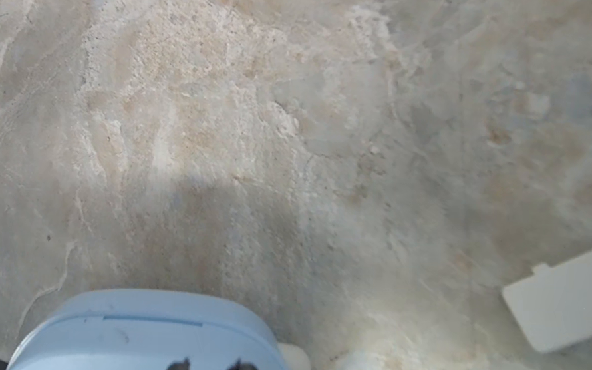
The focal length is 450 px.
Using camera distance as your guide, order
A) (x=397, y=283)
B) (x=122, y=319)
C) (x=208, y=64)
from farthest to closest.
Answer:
(x=208, y=64)
(x=397, y=283)
(x=122, y=319)

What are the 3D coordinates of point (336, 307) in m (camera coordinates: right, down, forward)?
(0.012, 0.037, 0.160)

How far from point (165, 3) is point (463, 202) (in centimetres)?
13.3

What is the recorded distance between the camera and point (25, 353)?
0.388ft

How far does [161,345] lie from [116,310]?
0.021 meters

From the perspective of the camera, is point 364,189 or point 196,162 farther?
point 196,162

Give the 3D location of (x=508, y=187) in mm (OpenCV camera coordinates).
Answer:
(59, 0, 141)

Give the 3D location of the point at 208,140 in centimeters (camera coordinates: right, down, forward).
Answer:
(-3.6, -1.7, 17.5)

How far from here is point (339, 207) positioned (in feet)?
0.518

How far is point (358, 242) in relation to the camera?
0.513 feet

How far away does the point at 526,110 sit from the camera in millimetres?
138

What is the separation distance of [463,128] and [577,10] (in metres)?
0.040

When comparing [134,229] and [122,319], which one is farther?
[134,229]

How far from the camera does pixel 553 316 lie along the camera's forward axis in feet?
0.449

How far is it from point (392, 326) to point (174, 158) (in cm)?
9.9

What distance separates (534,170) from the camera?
0.453ft

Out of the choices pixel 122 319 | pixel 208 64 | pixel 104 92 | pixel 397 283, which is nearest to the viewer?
pixel 122 319

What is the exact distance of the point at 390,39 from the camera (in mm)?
148

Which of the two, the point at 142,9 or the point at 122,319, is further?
the point at 142,9

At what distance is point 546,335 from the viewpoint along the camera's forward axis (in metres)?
0.137

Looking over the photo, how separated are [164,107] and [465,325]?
129mm

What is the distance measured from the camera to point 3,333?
0.226m

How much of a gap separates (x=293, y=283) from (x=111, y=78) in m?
0.116
